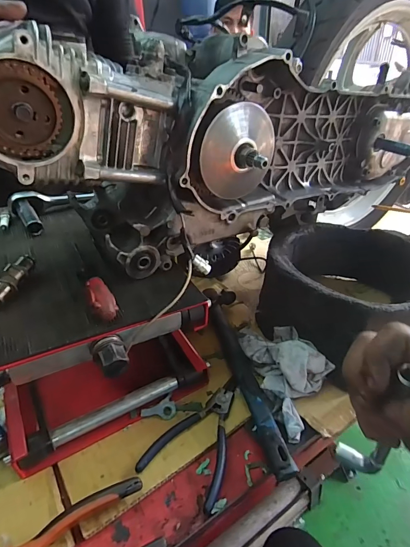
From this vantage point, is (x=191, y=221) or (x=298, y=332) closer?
(x=191, y=221)

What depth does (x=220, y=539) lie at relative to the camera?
0.790 m

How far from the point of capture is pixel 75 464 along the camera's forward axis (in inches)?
14.83

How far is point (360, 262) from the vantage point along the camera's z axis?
0.620 m

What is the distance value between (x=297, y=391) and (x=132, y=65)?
410mm

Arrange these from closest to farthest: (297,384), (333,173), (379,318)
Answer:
(379,318) → (297,384) → (333,173)

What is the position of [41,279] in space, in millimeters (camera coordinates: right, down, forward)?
(-179, 7, 381)

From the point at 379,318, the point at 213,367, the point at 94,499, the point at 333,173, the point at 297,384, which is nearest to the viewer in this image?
the point at 94,499

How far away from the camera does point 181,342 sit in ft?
1.526

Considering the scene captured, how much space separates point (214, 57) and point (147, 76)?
0.130m

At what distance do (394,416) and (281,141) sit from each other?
0.362 metres

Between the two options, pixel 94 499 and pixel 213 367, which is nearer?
pixel 94 499

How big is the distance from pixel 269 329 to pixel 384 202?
45.7cm

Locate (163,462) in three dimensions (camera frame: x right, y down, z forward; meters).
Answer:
(-0.046, 0.209, 0.375)

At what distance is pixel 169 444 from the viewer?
390mm

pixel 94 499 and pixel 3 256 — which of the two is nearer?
pixel 94 499

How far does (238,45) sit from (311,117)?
15.8 cm

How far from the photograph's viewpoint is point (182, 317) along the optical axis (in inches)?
14.59

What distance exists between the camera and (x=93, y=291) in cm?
33.7

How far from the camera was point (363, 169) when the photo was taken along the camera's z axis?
21.44 inches

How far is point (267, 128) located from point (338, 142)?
0.200 meters

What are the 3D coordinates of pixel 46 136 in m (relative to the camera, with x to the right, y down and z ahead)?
(-0.143, -0.123, 0.313)

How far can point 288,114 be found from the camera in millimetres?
438
